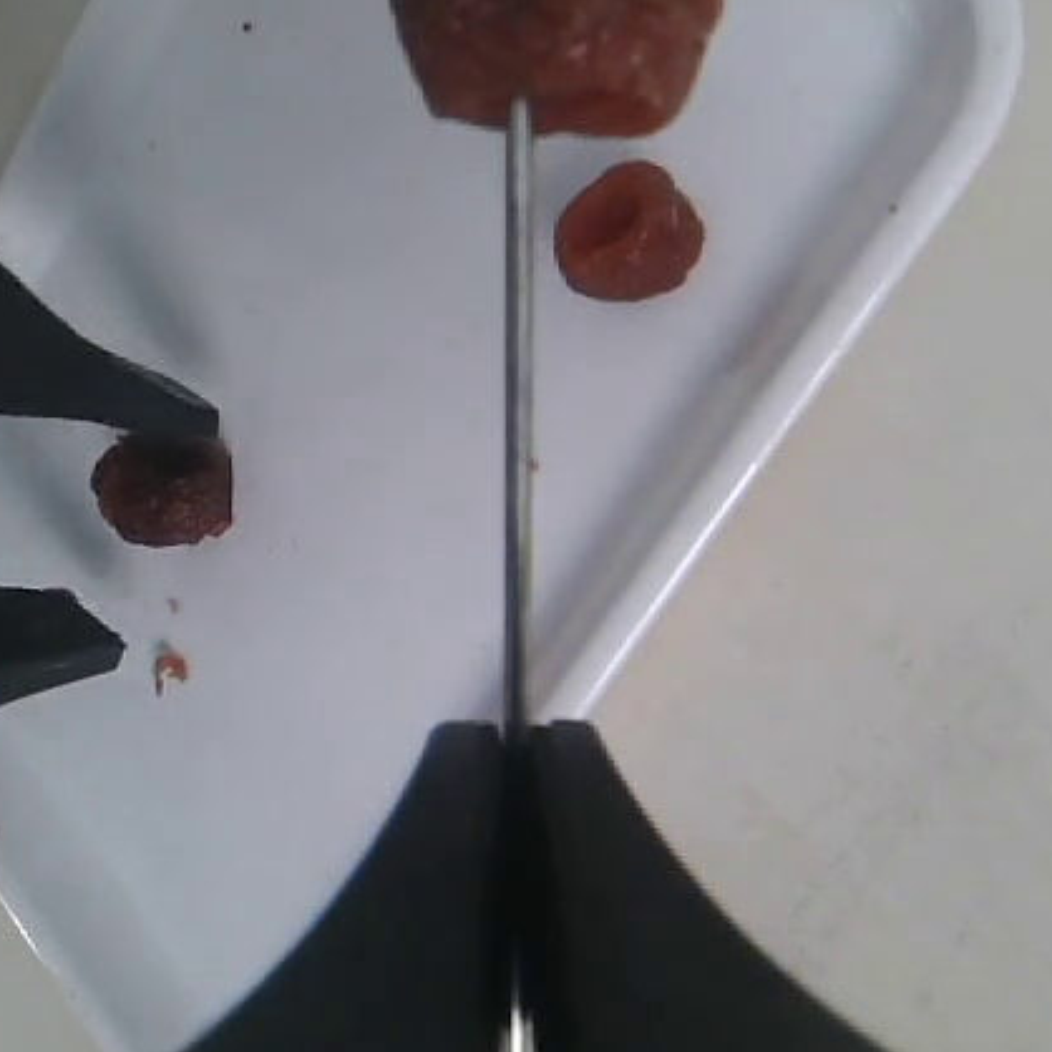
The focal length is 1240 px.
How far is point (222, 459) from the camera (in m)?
0.248
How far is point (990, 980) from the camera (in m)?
0.176
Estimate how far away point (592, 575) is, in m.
0.207
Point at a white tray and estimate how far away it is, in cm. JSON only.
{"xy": [245, 205], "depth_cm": 25.5}
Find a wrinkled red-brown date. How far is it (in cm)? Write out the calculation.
Position in the image: (575, 13)
Endpoints: (398, 25), (713, 25)
Size in the image = 713 − 398 = 315 px
Physical size ≈ 2.6 cm
Depth = focal length × physical size ÷ size in the image = 1240 × 2.6 ÷ 315 = 10.2 cm
